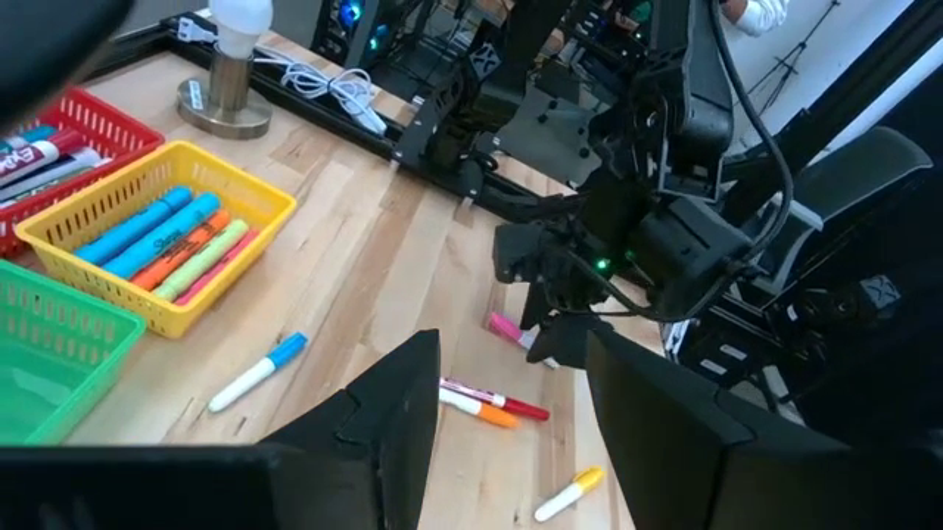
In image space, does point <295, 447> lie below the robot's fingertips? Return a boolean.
True.
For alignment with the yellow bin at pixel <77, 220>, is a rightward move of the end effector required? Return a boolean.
false
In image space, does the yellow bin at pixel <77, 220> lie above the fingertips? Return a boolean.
True.
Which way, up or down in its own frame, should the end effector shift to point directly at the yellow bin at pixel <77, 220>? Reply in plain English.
Shift down.
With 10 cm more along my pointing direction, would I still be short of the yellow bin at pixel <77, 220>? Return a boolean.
true
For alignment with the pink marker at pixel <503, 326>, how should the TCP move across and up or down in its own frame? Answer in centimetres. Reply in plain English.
Shift 1.8 cm right and 16.9 cm down.
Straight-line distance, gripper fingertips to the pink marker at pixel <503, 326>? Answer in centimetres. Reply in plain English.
It measures 39.0 cm.
